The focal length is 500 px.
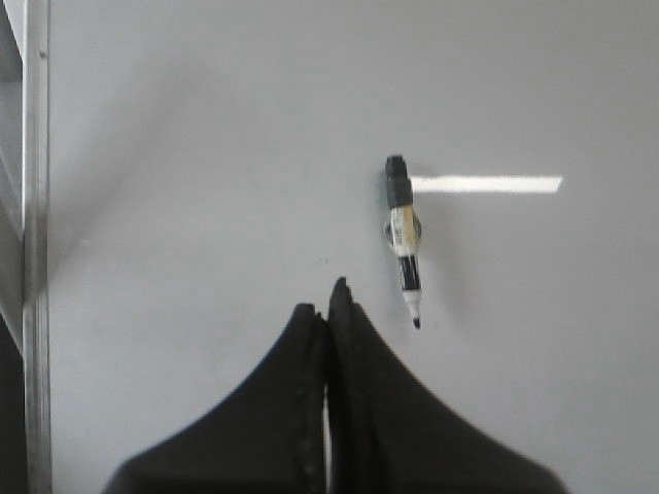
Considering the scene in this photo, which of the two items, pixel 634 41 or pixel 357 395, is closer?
pixel 357 395

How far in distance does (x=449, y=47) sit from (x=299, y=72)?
121 millimetres

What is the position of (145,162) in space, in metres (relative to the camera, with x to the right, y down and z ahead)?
(-0.153, -0.051, 0.419)

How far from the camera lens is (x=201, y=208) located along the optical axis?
418 millimetres

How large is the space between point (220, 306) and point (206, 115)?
0.158 m

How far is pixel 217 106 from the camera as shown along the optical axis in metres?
0.415

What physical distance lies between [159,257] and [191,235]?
3.3 centimetres

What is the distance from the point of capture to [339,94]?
41.0 centimetres

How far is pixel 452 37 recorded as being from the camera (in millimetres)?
403

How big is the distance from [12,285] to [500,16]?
0.444 metres

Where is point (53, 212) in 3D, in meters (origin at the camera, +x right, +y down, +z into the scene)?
(-0.231, -0.010, 0.424)

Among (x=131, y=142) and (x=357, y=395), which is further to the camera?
(x=131, y=142)

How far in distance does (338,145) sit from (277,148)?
1.96 inches

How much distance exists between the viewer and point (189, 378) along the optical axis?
423mm

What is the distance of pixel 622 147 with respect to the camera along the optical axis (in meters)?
0.397

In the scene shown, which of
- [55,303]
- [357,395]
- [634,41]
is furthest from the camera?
[55,303]

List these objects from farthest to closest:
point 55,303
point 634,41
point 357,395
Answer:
point 55,303
point 634,41
point 357,395

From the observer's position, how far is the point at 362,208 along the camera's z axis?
16.20 inches

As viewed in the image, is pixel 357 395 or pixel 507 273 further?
pixel 507 273

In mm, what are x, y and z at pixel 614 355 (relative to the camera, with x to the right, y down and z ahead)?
(224, 104, 402)

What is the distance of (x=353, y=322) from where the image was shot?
0.355 feet

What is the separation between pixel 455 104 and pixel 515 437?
27.2 centimetres

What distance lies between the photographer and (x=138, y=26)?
41.7 centimetres
